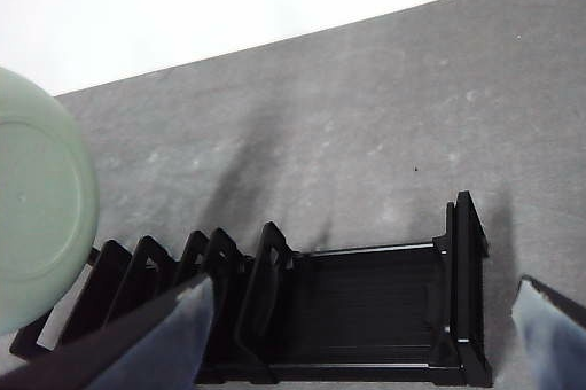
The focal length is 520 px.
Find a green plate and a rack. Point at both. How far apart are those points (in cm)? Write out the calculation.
Green plate: pixel (34, 201), depth ≈ 35.5 cm
Rack: pixel (334, 310), depth ≈ 44.7 cm
Difference across the image ≈ 22.1 cm
Depth difference = 44.7 - 35.5 = 9.2 cm
Total distance = √(difference across the image² + depth difference²) = √(22.1² + 9.2²) = 23.9 cm
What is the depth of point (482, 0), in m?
0.66
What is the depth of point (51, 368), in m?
0.08
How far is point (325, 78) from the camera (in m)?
0.67
